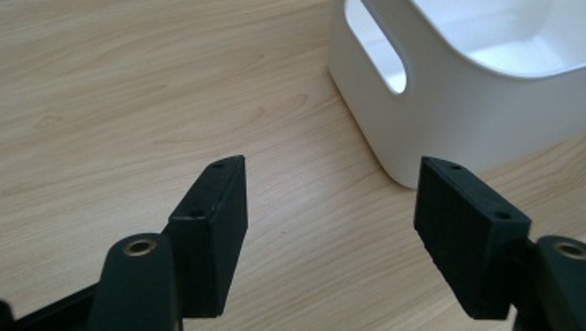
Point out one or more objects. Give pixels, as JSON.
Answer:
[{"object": "bin", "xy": [475, 57]}]

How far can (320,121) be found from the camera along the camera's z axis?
0.32 meters

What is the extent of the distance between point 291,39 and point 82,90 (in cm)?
20.4

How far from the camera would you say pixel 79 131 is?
30.3cm

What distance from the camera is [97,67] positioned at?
0.34 m

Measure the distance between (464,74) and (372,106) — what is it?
99 millimetres

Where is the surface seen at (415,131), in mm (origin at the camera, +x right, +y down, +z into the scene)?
(81, -23, 232)

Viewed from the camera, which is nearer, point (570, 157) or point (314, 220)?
point (314, 220)

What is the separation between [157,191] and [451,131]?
21.8 cm

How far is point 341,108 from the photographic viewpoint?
1.073 feet

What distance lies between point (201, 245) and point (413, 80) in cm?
17.5

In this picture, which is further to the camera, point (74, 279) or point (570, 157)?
point (570, 157)

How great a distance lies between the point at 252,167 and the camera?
11.60 inches

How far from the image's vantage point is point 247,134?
0.31 m

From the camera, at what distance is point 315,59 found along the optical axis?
354 mm

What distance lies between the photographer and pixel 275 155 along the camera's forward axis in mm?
301

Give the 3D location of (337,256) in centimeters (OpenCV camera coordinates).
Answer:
(3.3, 6.8, 26.3)
